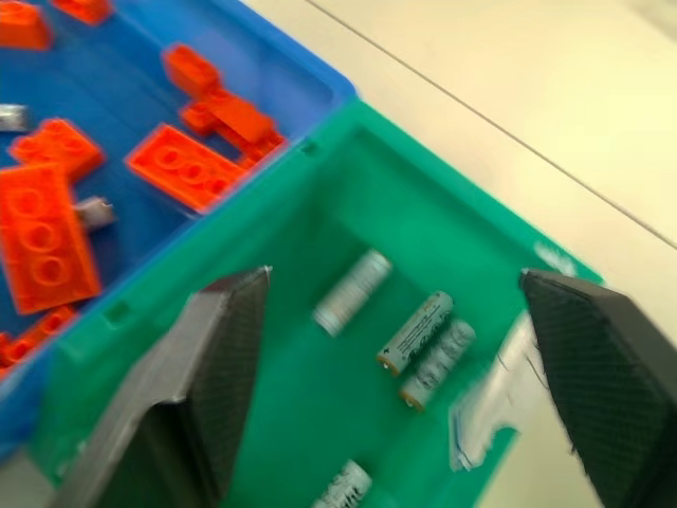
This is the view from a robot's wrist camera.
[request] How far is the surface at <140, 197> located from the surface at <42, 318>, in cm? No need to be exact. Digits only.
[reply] 7
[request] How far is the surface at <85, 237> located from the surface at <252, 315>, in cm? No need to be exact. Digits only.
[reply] 16
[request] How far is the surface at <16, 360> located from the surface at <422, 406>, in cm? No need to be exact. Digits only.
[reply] 18
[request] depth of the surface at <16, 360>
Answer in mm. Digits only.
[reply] 168
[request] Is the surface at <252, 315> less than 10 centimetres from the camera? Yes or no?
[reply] Yes.
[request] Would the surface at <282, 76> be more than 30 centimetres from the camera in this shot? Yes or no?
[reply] No.
